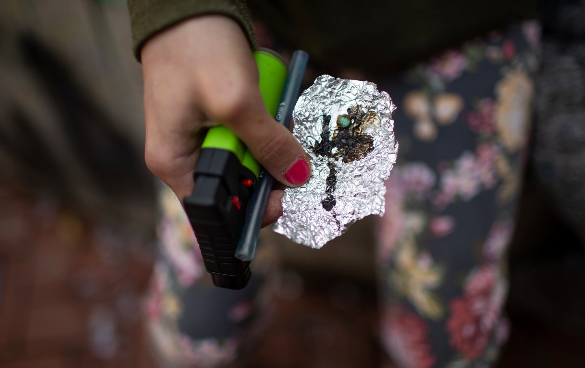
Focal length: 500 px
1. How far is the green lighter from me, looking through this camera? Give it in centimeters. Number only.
24.9
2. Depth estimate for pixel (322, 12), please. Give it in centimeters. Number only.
33.9
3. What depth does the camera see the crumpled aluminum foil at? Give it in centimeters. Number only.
28.8
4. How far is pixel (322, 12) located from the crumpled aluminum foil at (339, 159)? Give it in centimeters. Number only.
11.4
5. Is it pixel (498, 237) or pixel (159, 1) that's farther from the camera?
pixel (498, 237)
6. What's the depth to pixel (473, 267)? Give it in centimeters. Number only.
40.6
